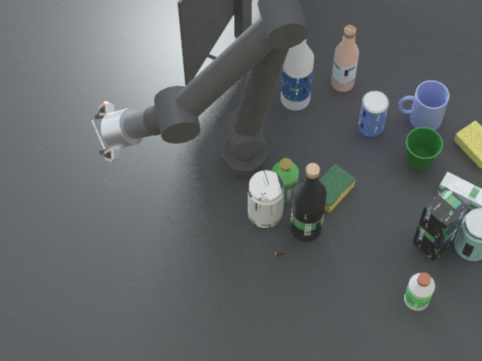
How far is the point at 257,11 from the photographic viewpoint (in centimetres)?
290.4

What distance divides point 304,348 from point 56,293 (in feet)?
1.966

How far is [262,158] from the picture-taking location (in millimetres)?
2662

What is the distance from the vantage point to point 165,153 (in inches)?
106.67

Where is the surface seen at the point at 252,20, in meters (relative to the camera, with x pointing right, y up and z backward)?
(0.031, 0.431, -2.890)

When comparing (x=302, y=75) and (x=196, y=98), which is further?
(x=302, y=75)

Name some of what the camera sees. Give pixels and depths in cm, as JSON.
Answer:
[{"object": "can", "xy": [373, 113], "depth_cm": 262.8}, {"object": "bottle", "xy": [308, 206], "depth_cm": 242.6}]

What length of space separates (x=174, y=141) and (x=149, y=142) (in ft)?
1.325

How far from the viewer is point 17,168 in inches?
105.96

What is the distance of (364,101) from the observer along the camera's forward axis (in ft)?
8.645

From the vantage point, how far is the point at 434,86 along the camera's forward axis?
268.7 cm

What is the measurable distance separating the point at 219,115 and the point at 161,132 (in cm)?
48.5

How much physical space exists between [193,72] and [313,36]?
0.390 meters

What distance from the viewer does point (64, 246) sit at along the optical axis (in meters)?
2.591

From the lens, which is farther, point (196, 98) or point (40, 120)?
point (40, 120)

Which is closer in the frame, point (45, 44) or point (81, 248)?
point (81, 248)

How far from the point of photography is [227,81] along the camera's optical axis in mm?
2255

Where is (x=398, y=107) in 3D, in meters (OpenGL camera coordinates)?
(0.398, 0.185, -2.707)
